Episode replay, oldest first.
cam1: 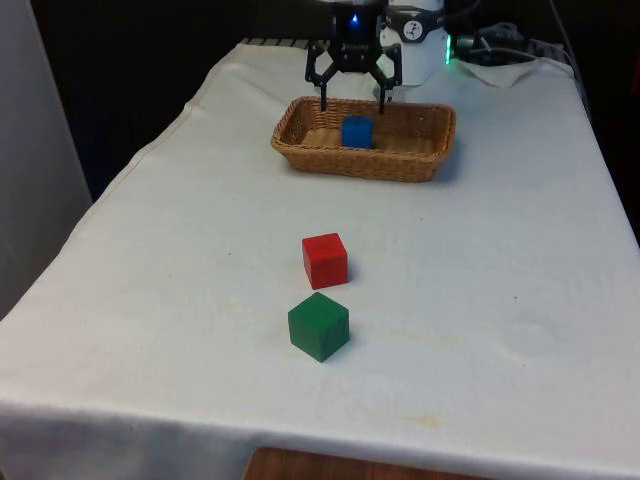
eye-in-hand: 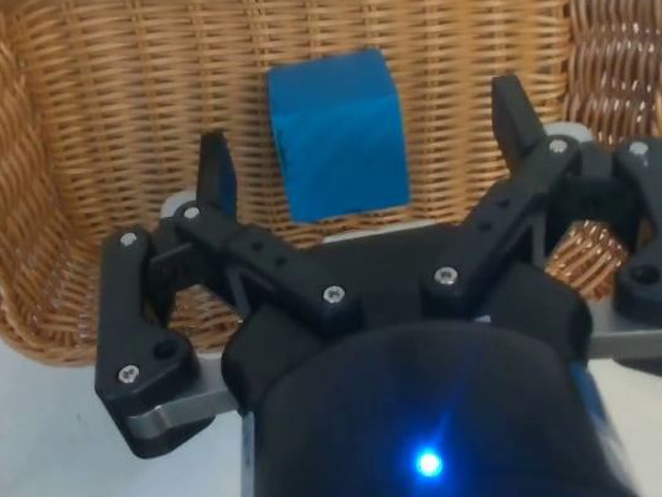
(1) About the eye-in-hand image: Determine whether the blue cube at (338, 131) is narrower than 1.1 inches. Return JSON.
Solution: {"estimate": false}
